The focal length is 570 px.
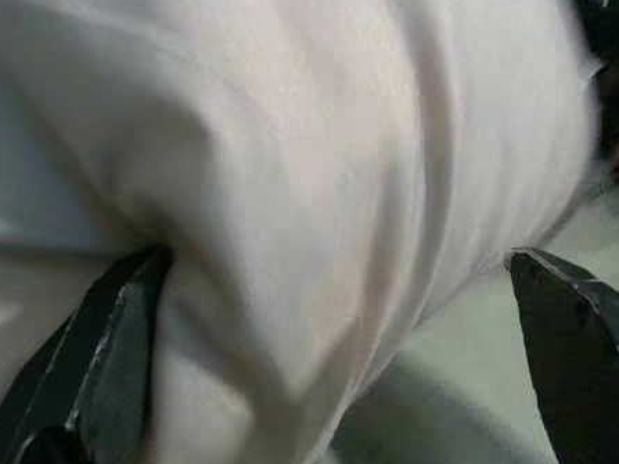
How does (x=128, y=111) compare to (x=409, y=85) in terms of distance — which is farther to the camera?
(x=409, y=85)

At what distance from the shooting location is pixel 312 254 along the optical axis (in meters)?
0.093

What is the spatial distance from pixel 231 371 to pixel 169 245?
0.023m

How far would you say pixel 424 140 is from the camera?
0.112 meters

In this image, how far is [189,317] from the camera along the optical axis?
9.1 centimetres

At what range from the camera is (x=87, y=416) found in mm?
70

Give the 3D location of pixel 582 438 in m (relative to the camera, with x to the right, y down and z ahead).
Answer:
(0.039, 0.030, 0.083)

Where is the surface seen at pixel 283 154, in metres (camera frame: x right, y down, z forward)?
(-0.004, -0.012, 0.085)

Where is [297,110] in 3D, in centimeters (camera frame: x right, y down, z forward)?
(-0.2, -1.9, 8.7)

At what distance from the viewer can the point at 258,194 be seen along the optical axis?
8.2 cm

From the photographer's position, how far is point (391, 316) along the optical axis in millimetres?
119

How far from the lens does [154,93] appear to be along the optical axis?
0.247 ft

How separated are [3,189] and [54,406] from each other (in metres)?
0.037

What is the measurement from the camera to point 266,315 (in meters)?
0.088

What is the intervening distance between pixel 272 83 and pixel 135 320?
0.134 feet

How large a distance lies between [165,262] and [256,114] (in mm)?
29

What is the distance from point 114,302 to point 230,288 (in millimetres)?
17

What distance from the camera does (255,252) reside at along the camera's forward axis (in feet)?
0.276

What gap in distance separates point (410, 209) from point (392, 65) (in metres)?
0.028

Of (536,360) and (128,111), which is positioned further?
(536,360)

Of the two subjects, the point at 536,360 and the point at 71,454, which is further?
the point at 536,360
